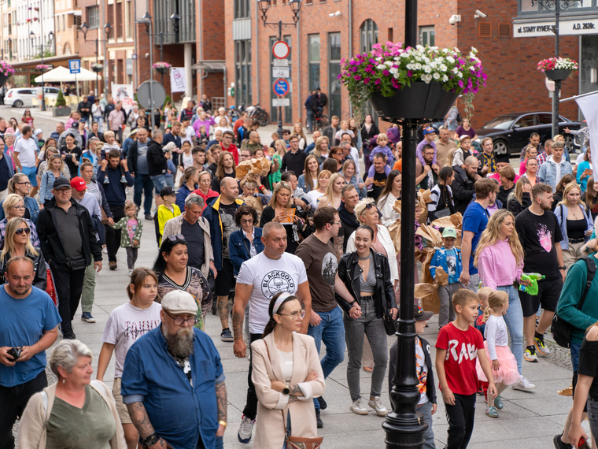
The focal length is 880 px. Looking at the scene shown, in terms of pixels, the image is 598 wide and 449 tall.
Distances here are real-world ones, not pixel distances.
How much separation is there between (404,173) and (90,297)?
5949mm

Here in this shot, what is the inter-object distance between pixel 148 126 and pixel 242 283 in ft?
84.5

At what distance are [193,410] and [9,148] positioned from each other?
17.3 meters

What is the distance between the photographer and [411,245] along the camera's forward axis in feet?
21.1

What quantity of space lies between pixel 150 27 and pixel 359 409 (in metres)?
42.8

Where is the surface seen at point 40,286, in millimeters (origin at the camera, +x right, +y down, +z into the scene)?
(-2403, 574, 8219)

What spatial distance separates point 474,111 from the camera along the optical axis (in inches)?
1312

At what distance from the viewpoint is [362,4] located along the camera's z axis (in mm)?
37415

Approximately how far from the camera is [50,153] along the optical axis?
563 inches

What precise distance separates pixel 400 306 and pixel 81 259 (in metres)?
4.80

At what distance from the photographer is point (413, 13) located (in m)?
6.42

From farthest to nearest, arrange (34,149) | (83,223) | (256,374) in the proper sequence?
(34,149) > (83,223) > (256,374)

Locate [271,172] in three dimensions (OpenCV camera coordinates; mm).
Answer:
(-473, -873, 14991)

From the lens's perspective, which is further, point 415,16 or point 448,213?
point 448,213

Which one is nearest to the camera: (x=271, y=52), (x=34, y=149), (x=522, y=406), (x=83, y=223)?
(x=522, y=406)

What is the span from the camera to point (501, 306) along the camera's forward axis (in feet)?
26.6

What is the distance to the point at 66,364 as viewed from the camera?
4805 mm

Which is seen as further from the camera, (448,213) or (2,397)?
(448,213)

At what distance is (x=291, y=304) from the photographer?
231 inches

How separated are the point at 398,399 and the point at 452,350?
0.67m

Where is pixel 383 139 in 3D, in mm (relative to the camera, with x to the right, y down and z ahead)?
(1634, -1649, 17099)

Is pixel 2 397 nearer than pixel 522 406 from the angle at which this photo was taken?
Yes

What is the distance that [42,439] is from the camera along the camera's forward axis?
15.6ft
